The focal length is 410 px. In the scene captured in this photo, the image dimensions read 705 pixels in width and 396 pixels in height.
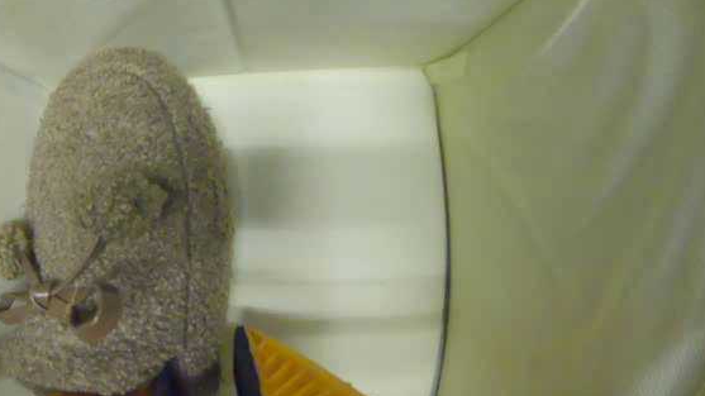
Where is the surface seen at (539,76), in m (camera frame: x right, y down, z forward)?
(0.063, -0.040, 0.114)

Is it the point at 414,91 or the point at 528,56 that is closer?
the point at 528,56

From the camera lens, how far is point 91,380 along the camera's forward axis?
0.285 ft

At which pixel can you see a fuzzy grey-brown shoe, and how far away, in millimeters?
(125,223), 103 millimeters

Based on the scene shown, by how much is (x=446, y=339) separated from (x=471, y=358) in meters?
0.02

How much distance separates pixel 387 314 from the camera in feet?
0.56

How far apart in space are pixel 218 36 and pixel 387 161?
3.67 inches

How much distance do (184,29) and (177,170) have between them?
0.06m

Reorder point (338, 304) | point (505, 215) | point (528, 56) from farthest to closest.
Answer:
point (338, 304)
point (505, 215)
point (528, 56)

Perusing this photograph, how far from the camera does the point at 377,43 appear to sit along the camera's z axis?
0.15m

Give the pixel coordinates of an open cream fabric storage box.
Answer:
[575,198]

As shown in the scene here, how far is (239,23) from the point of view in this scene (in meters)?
0.12

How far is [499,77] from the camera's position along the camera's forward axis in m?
0.14

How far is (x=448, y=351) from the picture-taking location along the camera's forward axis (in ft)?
0.58

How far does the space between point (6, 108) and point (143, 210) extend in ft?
0.29

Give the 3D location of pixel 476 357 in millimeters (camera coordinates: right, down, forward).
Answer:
(59, 77, 157)

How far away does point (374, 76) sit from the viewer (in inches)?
7.24

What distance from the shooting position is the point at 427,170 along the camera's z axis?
7.20 inches

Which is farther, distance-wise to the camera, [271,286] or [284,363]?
[271,286]
